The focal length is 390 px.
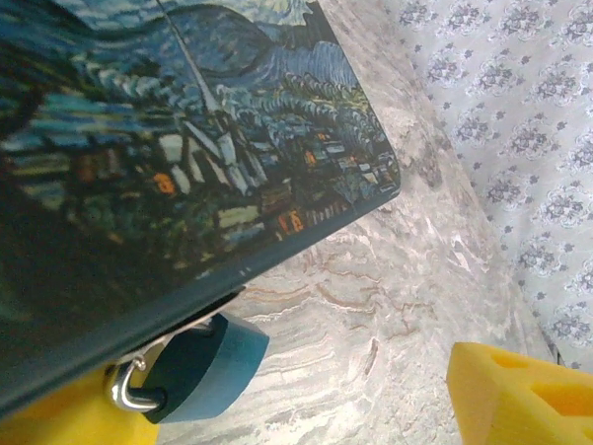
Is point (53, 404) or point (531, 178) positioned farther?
point (531, 178)

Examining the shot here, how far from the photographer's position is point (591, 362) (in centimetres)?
58.4

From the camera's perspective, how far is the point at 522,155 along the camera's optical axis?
60.6 cm

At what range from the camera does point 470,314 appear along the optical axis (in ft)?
1.140

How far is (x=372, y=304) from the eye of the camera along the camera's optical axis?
0.731ft

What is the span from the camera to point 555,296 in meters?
0.601

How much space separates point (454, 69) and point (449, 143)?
0.147 meters

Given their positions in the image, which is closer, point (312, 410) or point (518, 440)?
point (518, 440)

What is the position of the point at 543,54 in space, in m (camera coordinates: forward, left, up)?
(0.576, -0.376, 0.256)

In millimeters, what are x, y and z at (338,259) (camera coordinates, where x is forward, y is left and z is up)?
(214, -23, -20)

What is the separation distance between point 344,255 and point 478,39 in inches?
22.86

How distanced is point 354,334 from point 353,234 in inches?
2.58

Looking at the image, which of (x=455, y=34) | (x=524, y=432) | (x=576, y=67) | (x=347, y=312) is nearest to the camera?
(x=524, y=432)

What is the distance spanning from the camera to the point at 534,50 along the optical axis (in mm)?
582

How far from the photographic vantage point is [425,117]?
0.540 m

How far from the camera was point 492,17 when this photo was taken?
0.608 metres

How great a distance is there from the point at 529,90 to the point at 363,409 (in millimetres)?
606

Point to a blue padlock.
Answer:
(206,369)
